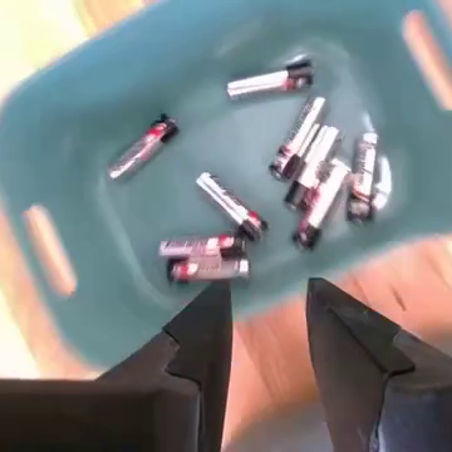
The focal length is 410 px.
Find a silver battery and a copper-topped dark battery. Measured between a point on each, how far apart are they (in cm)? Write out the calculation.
Silver battery: at (286, 165), depth ~ 22.8 cm
Copper-topped dark battery: at (291, 79), depth ~ 23.0 cm
Offset in the image plane ~ 4.9 cm
Depth offset = 23.0 - 22.8 = 0.2 cm
Distance = sqrt(offset in the image plane**2 + depth offset**2) = sqrt(4.9**2 + 0.2**2) = 4.9 cm
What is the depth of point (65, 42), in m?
0.27
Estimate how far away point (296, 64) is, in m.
0.23
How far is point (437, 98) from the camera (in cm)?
21.3
